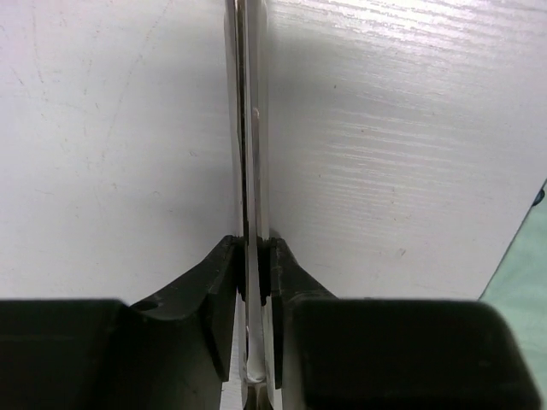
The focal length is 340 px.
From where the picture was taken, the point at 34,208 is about 15.9 cm away.
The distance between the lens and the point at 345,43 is 11.4 cm.
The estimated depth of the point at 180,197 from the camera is 14.8 cm.
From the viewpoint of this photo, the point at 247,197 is 14.4 cm away.
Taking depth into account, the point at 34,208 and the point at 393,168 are 16.4 cm apart.
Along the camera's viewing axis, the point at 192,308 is 7.2 cm out.
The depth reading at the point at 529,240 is 13.8 cm.
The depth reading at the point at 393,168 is 13.1 cm.
